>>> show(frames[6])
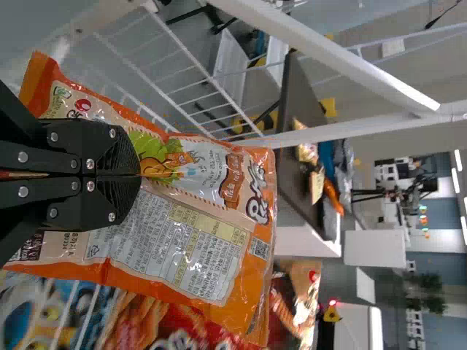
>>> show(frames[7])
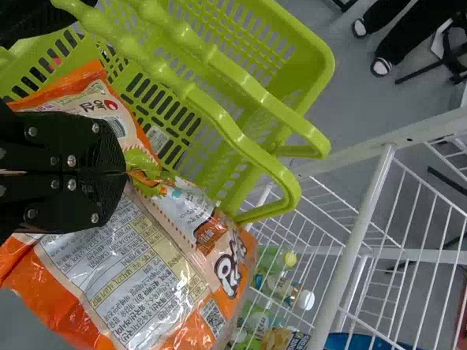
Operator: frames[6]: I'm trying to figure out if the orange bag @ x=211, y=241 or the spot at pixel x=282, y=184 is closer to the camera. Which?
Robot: The orange bag @ x=211, y=241
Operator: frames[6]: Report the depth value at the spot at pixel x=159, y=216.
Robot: 17.8 centimetres
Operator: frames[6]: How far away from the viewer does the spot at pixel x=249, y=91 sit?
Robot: 233.3 centimetres
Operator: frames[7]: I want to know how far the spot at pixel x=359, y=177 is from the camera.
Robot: 161.5 centimetres
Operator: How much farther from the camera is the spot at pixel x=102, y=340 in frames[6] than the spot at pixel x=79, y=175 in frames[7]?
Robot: 15.5 centimetres
